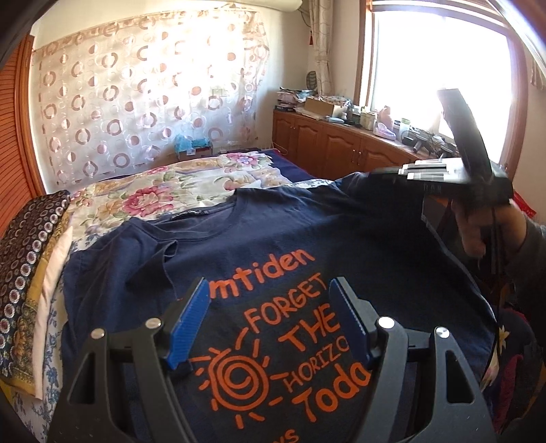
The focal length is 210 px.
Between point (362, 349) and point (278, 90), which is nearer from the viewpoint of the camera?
point (362, 349)

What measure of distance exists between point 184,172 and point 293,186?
2.963ft

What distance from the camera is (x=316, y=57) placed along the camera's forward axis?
5.020ft

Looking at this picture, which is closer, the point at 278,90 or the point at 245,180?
the point at 245,180

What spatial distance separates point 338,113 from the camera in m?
1.497

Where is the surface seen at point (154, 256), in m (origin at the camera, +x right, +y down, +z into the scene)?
(-0.128, 0.033, 0.202)

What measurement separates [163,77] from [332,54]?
1.591m

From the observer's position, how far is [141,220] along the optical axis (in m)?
0.270

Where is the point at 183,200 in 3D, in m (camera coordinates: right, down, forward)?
(-0.390, -0.113, 0.869)

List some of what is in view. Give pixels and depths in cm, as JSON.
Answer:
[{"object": "navy T-shirt", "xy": [273, 238], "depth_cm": 27.1}, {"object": "wooden cabinet", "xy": [341, 143], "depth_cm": 141.4}, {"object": "floral bedspread", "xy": [163, 191], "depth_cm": 93.4}]

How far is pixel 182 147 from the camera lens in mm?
1591

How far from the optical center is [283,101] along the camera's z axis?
184.9cm

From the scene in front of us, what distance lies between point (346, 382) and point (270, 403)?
6.6 centimetres

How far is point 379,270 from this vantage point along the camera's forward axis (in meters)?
0.237

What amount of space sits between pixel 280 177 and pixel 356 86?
1306 mm

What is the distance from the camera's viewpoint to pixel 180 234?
26.4 cm

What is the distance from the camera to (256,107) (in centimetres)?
185.7

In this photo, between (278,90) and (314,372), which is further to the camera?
(278,90)
